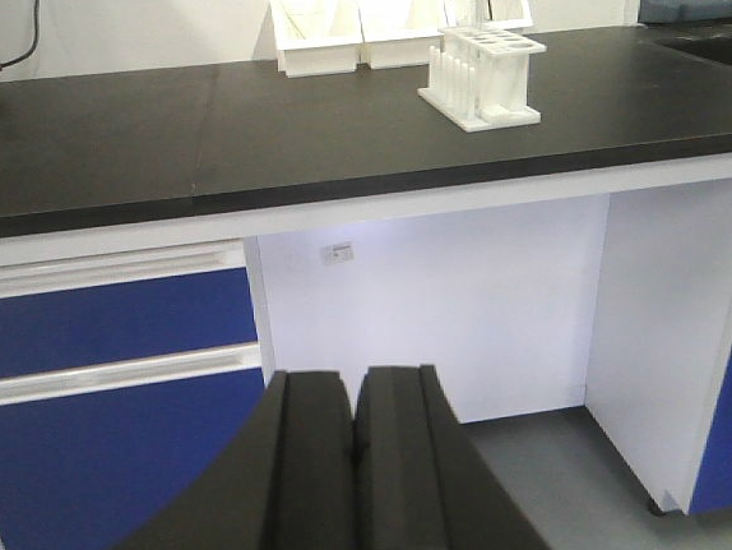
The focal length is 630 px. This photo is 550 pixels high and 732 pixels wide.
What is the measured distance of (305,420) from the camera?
102 mm

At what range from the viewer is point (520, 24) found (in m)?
1.148

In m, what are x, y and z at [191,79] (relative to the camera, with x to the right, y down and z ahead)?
(-0.333, -0.373, 1.178)

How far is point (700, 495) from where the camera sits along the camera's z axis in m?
1.078

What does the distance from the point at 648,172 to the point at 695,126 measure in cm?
9.2

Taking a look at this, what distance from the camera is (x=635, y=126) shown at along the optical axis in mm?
782

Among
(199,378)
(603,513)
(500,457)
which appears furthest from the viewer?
(500,457)

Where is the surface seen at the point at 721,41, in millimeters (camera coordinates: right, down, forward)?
(699, -461, 1242)

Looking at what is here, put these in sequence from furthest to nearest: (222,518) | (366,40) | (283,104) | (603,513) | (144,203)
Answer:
(603,513), (366,40), (283,104), (144,203), (222,518)

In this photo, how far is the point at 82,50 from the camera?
125.6 centimetres

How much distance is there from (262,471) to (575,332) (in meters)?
1.337

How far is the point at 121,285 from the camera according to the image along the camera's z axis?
2.345ft

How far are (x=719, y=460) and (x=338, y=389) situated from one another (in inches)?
44.40

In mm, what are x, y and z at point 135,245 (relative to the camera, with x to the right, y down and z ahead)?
(-256, -33, 687)

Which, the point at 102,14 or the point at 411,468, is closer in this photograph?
the point at 411,468

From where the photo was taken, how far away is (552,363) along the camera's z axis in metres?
1.367

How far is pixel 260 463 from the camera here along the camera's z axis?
0.086 meters

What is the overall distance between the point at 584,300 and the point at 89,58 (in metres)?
1.133

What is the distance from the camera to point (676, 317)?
40.94 inches

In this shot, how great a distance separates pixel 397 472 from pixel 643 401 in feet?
4.045

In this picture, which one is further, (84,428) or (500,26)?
(500,26)

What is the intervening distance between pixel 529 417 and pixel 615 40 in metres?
0.817

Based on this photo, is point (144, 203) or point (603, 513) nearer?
point (144, 203)
